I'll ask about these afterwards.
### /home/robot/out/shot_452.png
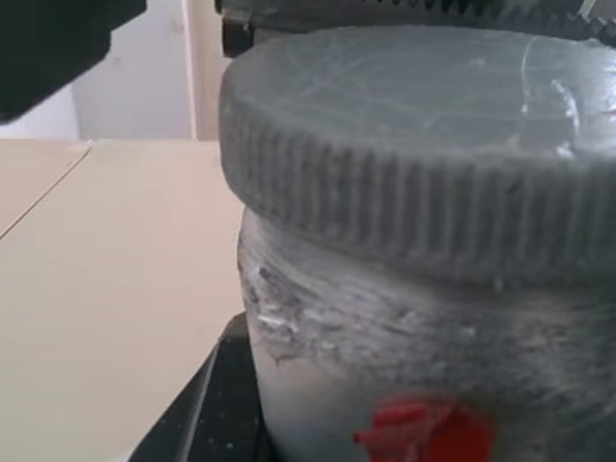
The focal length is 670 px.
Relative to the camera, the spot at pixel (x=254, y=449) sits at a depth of 0.06 m.
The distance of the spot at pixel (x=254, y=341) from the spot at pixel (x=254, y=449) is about 0.01 m.
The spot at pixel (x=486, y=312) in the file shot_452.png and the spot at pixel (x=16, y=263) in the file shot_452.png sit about 0.46 m from each other.
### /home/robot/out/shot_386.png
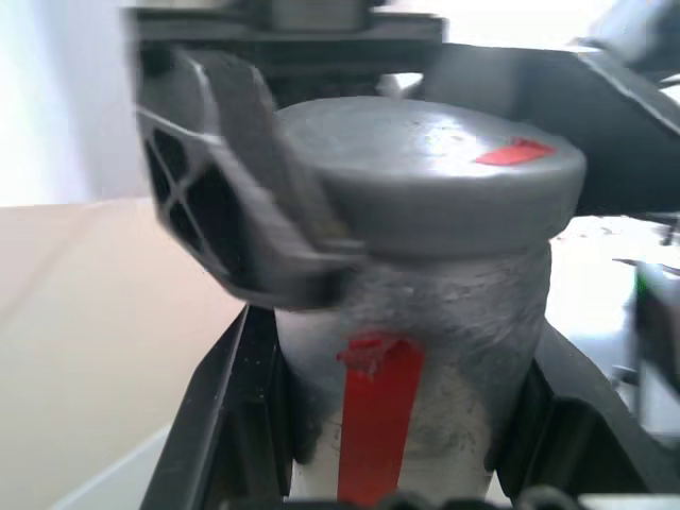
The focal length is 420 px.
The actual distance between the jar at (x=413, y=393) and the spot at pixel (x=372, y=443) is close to 0.01 m.
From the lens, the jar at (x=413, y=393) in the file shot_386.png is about 0.06 m away.
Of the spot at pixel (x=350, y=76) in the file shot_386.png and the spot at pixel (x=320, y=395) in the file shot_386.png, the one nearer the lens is the spot at pixel (x=320, y=395) in the file shot_386.png.
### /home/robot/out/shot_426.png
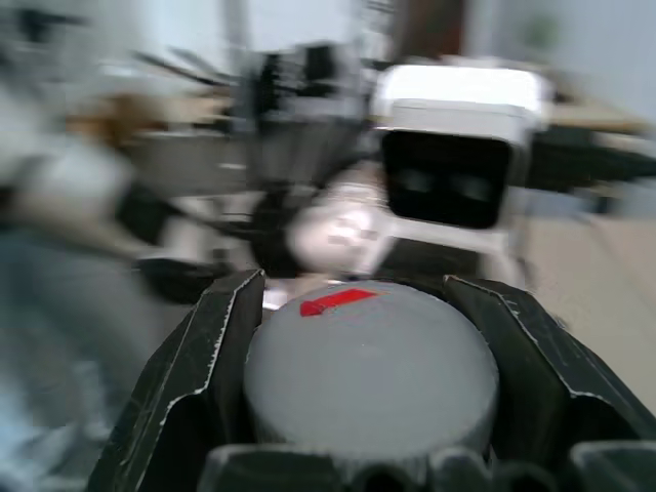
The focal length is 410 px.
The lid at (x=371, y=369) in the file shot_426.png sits 0.07 m from the camera.
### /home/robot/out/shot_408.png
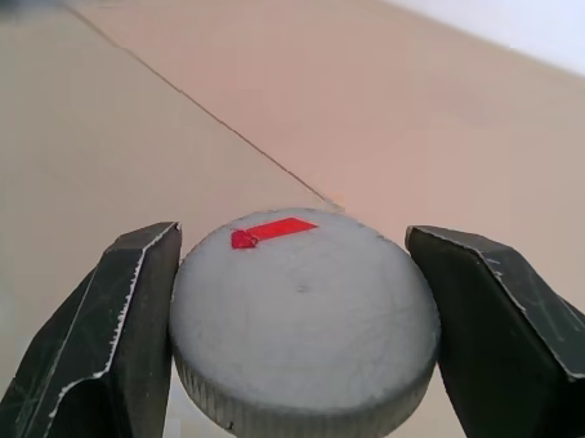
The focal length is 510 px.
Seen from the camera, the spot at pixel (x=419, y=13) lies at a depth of 0.71 m.
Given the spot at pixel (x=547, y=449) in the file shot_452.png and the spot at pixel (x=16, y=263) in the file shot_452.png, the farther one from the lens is the spot at pixel (x=16, y=263) in the file shot_452.png.
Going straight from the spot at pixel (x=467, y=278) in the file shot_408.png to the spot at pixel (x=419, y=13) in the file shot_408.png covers 0.71 m.
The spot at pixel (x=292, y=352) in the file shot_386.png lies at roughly 0.06 m from the camera.
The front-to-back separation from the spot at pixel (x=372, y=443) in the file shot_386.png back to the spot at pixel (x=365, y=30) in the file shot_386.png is 0.04 m.
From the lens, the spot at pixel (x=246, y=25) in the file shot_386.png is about 0.09 m away.
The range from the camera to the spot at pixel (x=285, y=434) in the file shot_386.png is 0.07 m.
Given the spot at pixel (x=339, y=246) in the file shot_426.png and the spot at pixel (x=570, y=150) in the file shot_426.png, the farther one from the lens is the spot at pixel (x=339, y=246) in the file shot_426.png.
